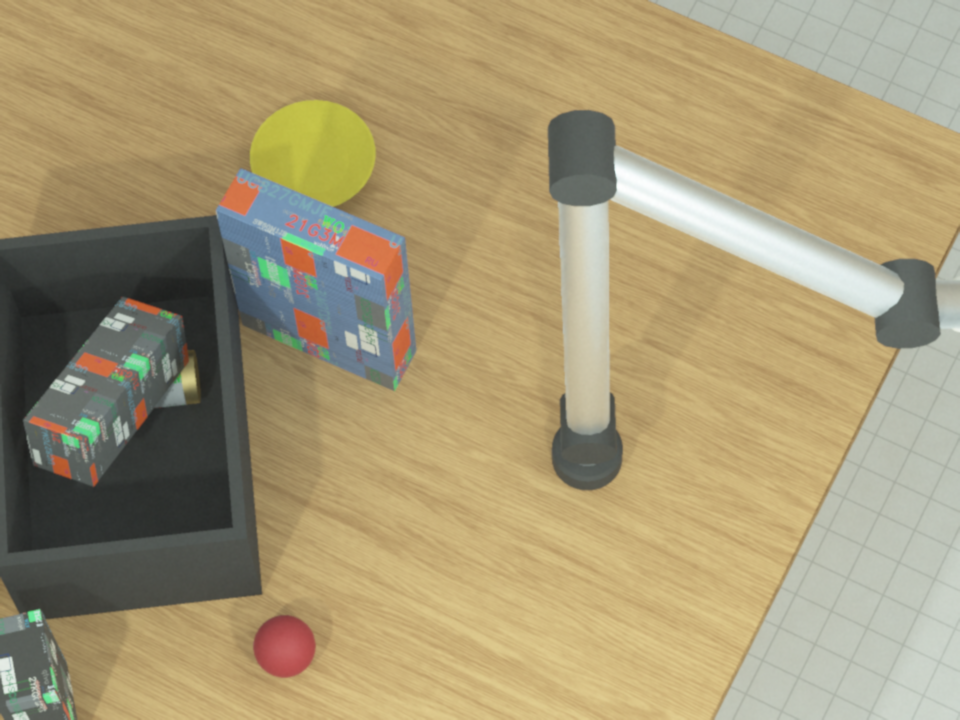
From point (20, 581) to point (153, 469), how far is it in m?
0.240

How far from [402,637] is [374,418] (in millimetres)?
260

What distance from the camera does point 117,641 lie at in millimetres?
2960

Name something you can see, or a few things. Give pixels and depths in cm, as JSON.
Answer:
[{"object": "ball", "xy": [284, 646], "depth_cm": 288.5}, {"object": "box", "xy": [319, 278], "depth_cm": 289.3}]

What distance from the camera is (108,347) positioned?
116.04 inches

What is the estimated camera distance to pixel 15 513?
2909mm

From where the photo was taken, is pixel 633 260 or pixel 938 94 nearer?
pixel 633 260

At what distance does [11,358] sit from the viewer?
9.870ft

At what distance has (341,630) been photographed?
2.959 meters

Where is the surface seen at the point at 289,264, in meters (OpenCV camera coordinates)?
(-0.201, -0.101, 2.897)

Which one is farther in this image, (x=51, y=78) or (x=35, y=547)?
(x=51, y=78)

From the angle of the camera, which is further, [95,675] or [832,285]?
[95,675]

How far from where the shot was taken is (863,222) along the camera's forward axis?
3153 mm

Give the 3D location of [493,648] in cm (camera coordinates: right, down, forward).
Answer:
(1.5, 31.0, 294.7)

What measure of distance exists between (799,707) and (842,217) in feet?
2.368

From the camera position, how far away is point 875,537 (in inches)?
143.08

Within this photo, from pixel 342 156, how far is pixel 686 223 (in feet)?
2.761

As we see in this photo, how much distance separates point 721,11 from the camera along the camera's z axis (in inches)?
156.75
